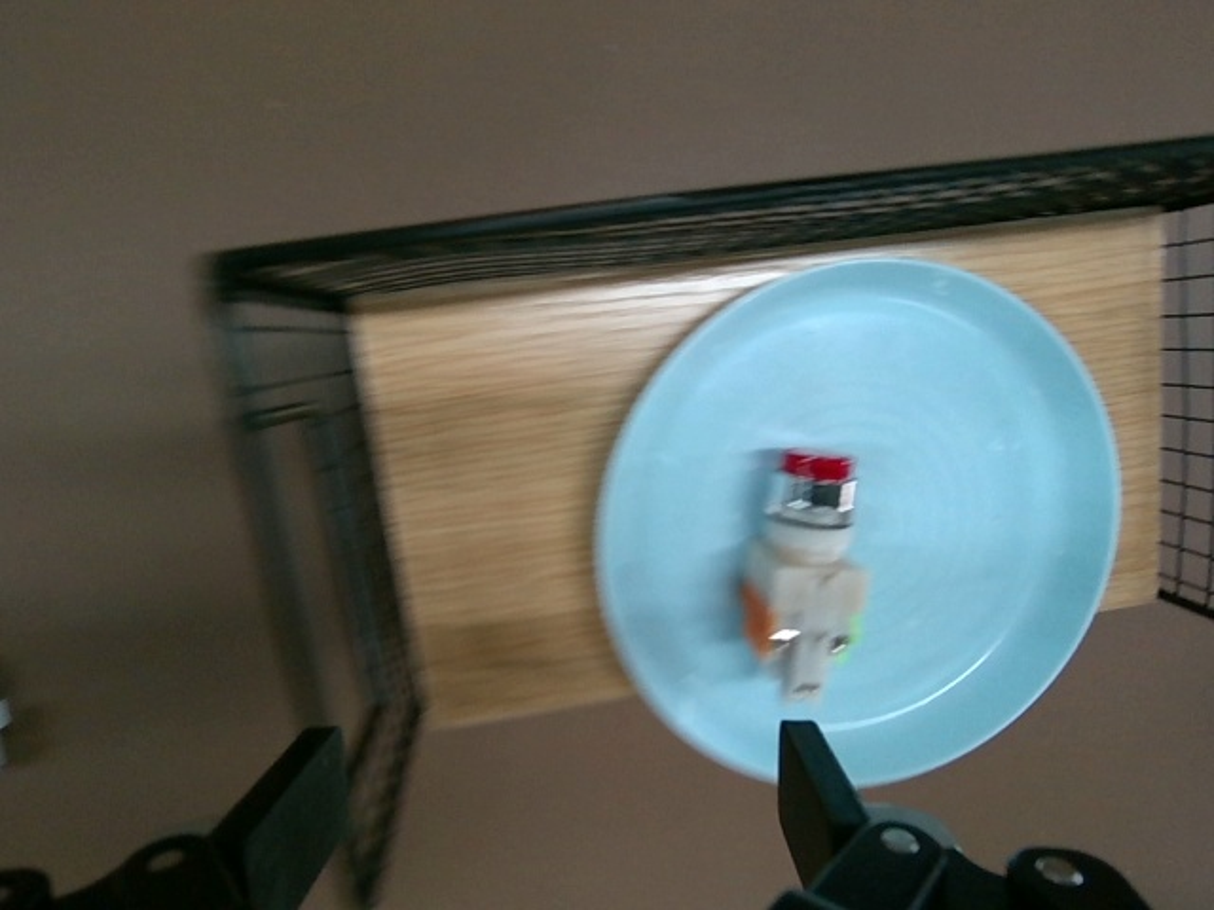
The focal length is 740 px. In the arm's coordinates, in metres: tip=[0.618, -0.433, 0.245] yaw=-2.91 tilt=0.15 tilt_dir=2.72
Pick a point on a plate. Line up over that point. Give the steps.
Plate: pixel (903, 364)
Going straight down, the gripper lands at: (548, 584)
Error right in the picture ~ 0.130 m
Error up in the picture ~ 0.075 m
Picture right, in the arm's axes = (cos(yaw), sin(yaw)) = (cos(-2.91), sin(-2.91)) = (-0.973, -0.230)
Picture up, in the arm's axes = (-sin(yaw), cos(yaw)) = (0.230, -0.973)
Move = error right * picture right + error up * picture up = 0.130 * (-0.973, -0.230) + 0.075 * (0.230, -0.973) = (-0.109, -0.103) m
New position = tip + move = (0.618, -0.433) + (-0.109, -0.103) = (0.509, -0.536) m
Length of the move = sqrt((-0.109)**2 + (-0.103)**2) = 0.150 m
Lined up to begin with (within 0.02 m)? 0.150 >= 0.02, so no
